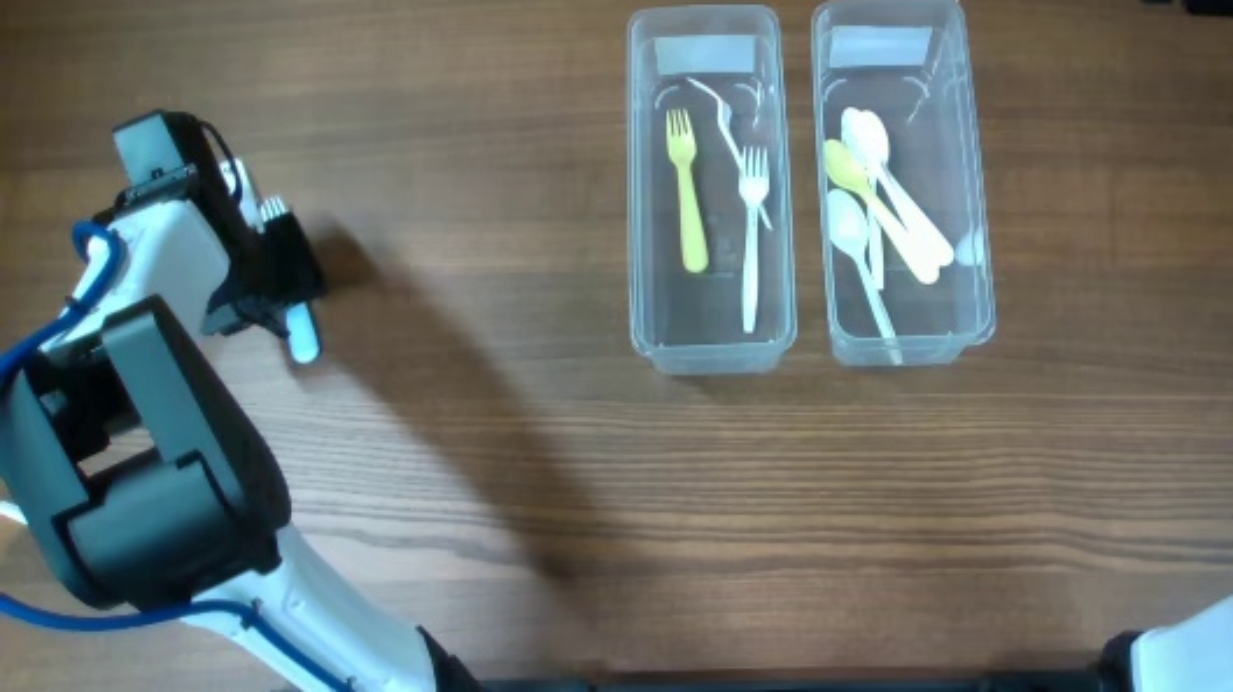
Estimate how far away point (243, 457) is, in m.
0.502
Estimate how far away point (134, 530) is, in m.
0.480
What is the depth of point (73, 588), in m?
0.479
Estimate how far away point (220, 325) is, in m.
0.835
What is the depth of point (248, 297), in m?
0.798
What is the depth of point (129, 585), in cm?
49.0
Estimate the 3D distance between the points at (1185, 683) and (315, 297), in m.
0.695
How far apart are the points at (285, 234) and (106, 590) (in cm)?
42.0
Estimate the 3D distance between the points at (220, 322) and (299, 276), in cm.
6.9
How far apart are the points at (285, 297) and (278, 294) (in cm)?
0.6
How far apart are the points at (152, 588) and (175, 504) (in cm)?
5.3
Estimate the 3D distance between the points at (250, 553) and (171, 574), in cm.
3.5
